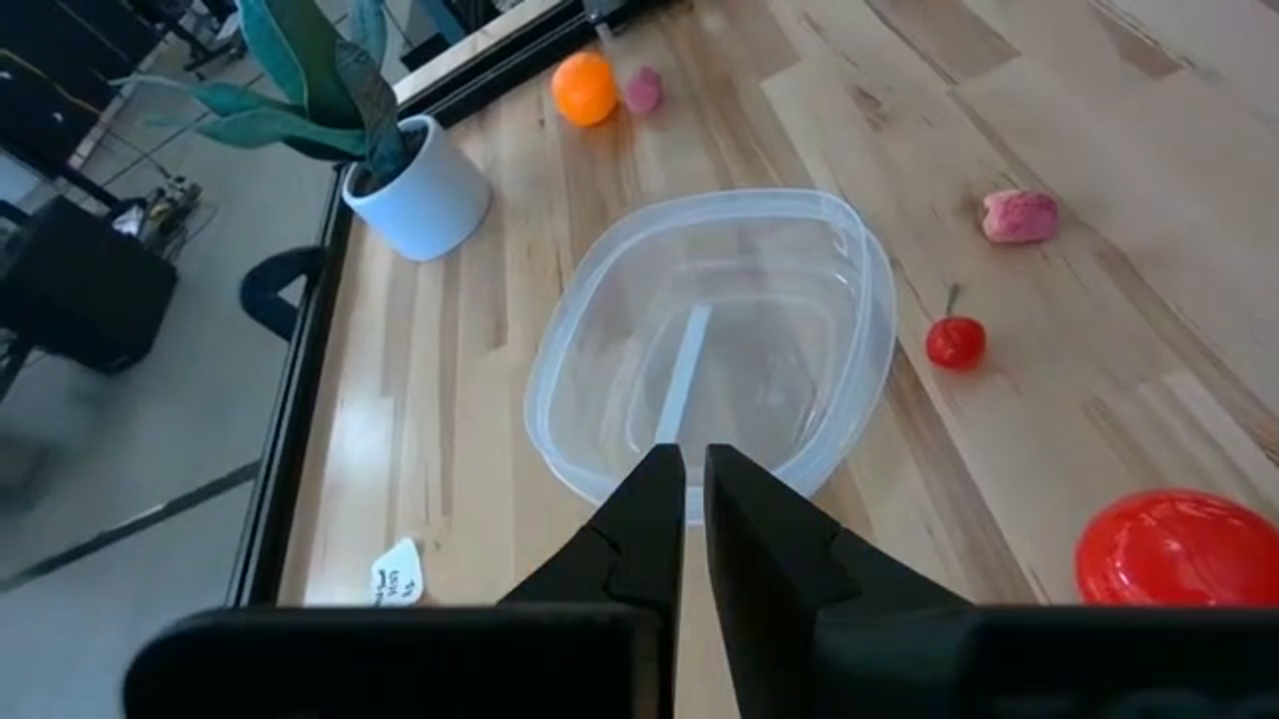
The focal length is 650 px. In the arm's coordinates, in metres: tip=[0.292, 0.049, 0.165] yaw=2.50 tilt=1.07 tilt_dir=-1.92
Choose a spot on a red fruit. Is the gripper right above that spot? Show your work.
Red fruit: pixel (956, 336)
Going straight down, the gripper lands at: (897, 674)
Gap right in the picture ≈ 0.055 m
Gap up in the picture ≈ 0.123 m
Picture right, in the arm's axes = (cos(yaw), sin(yaw)) = (cos(2.50), sin(2.50)) = (-0.801, 0.598)
Picture up, in the arm's axes = (-sin(yaw), cos(yaw)) = (-0.598, -0.801)
Move = gap right × picture right + gap up × picture up = 0.055 × (-0.801, 0.598) + 0.123 × (-0.598, -0.801) = (-0.118, -0.066) m
Target = tip + move = (0.292, 0.049) + (-0.118, -0.066) = (0.174, -0.017) m
Length of the move = √((-0.118)² + (-0.066)²) = 0.135 m
Lined up (within 0.02 m)? 0.135 ≥ 0.02, so no
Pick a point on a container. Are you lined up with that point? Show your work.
Container: pixel (716, 342)
Going straight down, the gripper lands at: (897, 674)
Gap right in the picture ≈ -0.055 m
Gap up in the picture ≈ 0.169 m
Picture right, in the arm's axes = (cos(yaw), sin(yaw)) = (cos(2.50), sin(2.50)) = (-0.801, 0.598)
Picture up, in the arm's axes = (-sin(yaw), cos(yaw)) = (-0.598, -0.801)
Move = gap right × picture right + gap up × picture up = -0.055 × (-0.801, 0.598) + 0.169 × (-0.598, -0.801) = (-0.057, -0.168) m
Target = tip + move = (0.292, 0.049) + (-0.057, -0.168) = (0.235, -0.119) m
Length of the move = √((-0.057)² + (-0.168)²) = 0.177 m
Lined up (within 0.02 m)? 0.177 ≥ 0.02, so no
